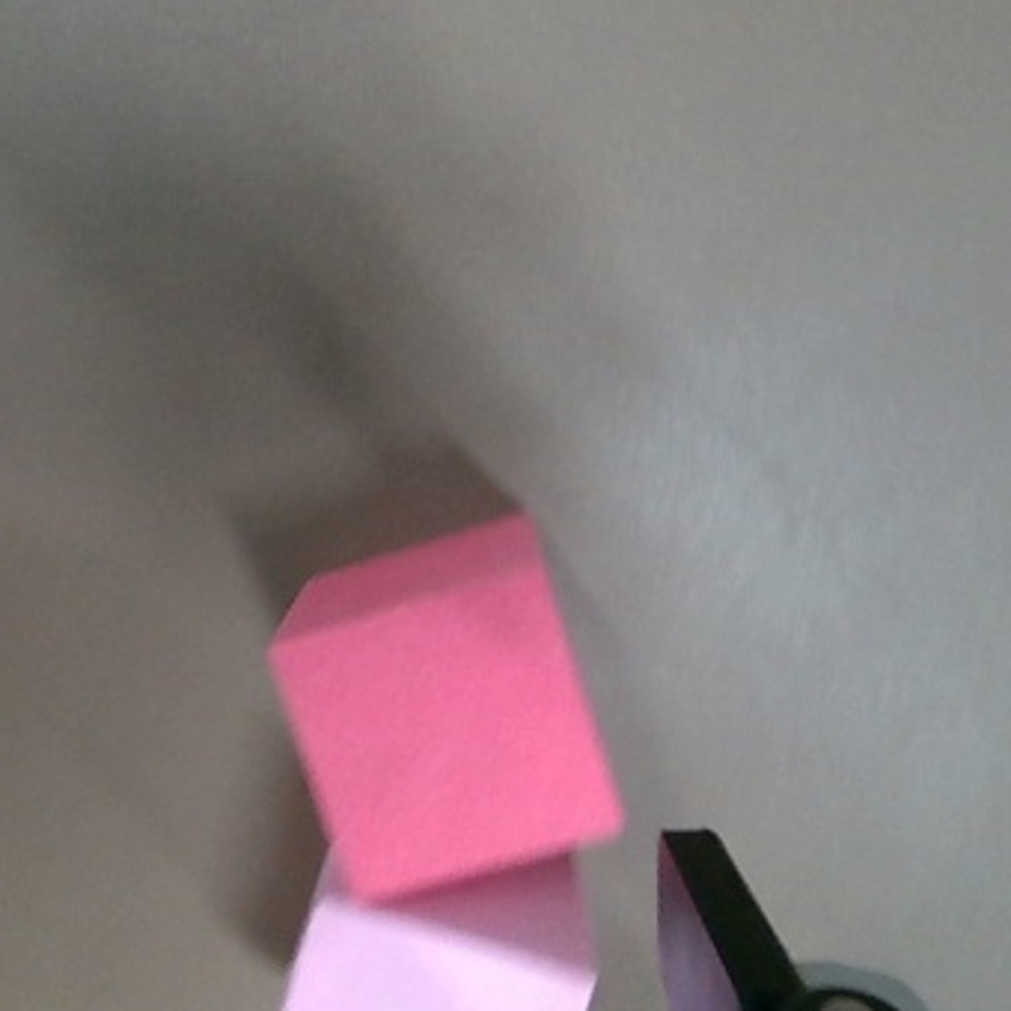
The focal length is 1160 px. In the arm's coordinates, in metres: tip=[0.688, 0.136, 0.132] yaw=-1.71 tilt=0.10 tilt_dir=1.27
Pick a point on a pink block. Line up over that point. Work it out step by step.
Pink block: at (429, 679)
Where the gripper would land: (380, 680)
Offset right in the image: about 0.010 m
Offset up in the image: about 0.000 m
Image right, in the arm's axes = (cos(yaw), sin(yaw)) = (cos(-1.71), sin(-1.71)) = (-0.139, -0.990)
Image up, in the arm's axes = (-sin(yaw), cos(yaw)) = (0.990, -0.139)
Move = offset right * image right + offset up * image up = 0.010 * (-0.139, -0.990) + 0.000 * (0.990, -0.139) = (-0.001, -0.010) m
Goal = tip + move = (0.688, 0.136) + (-0.001, -0.010) = (0.687, 0.126) m
Distance to move = sqrt((-0.001)^2 + (-0.010)^2) = 0.010 m
Lined up to begin with (within 0.02 m)? 0.010 < 0.02, so yes
